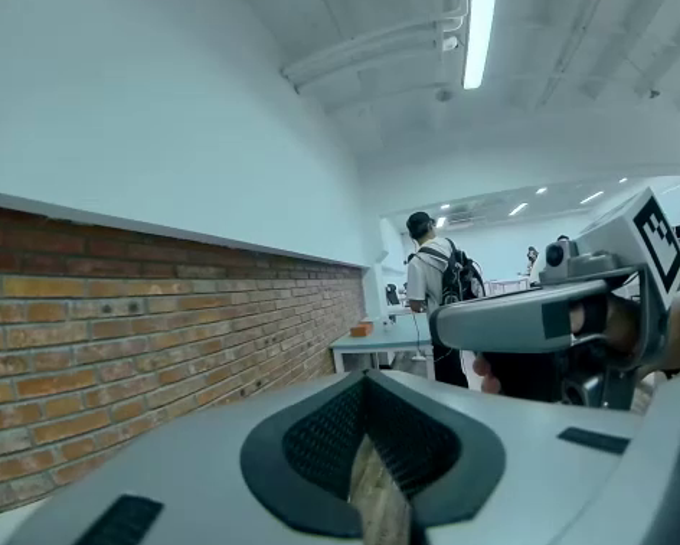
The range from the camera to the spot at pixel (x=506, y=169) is 7.4 feet.
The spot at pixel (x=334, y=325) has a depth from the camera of 6.3 feet.
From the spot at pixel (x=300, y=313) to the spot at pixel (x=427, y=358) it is 3.2 feet.
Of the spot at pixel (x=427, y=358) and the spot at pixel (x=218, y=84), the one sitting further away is the spot at pixel (x=427, y=358).
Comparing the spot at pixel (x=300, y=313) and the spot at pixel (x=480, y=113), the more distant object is the spot at pixel (x=480, y=113).
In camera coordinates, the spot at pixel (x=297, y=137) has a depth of 4.6 feet.
